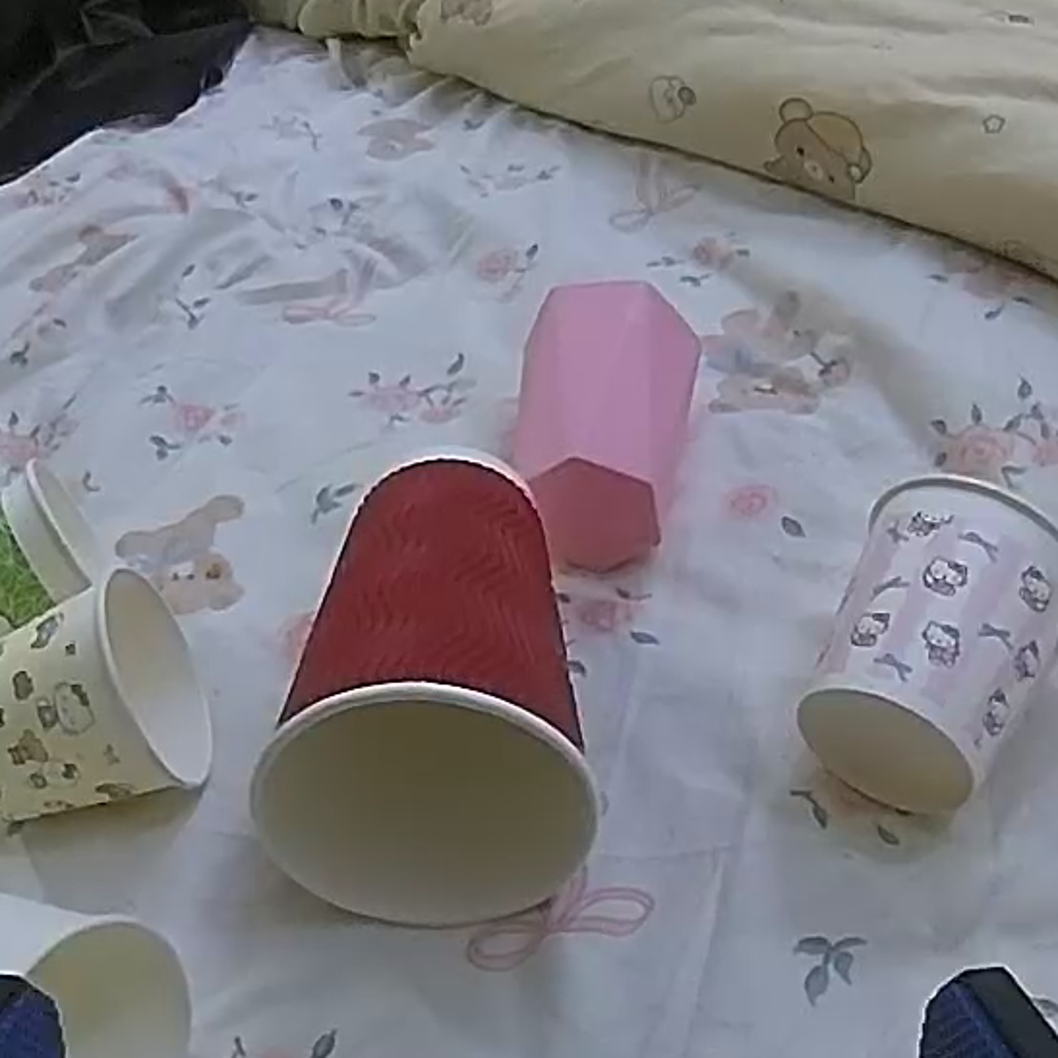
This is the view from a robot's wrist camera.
If the robot clears objects from right to left in the image, which does it pick first, the small-print cup at (80, 706) or the pink-patterned cup at (973, 592)?
Answer: the pink-patterned cup
Sweeping upward from the bottom border of the picture, would the pink cup at (608, 383) be reached before the pink-patterned cup at (973, 592)?
Answer: no
Suppose someone mistakenly exchanged the positions of the small-print cup at (80, 706) and the pink cup at (608, 383). Would the small-print cup at (80, 706) end up on the left or right of the pink cup at (608, 383) from this camera's view?
Answer: right
If the wrist rolled 180 degrees so the camera is upside down, would the pink cup at (608, 383) show up to the right or left of the pink-patterned cup at (973, 592)?
Answer: right
